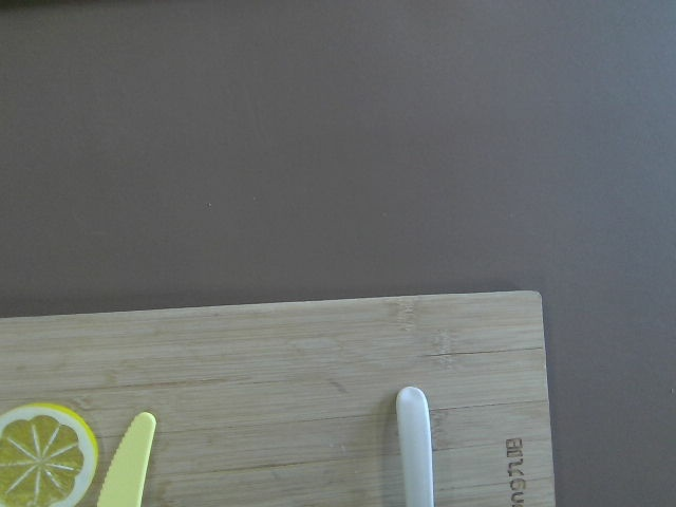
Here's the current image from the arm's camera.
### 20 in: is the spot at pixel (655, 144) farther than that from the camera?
No.

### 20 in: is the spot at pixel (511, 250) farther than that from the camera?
No.

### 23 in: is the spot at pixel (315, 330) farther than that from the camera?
No.

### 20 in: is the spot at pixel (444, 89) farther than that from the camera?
No.

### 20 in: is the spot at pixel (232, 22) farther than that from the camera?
No.

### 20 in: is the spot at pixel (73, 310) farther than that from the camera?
No.

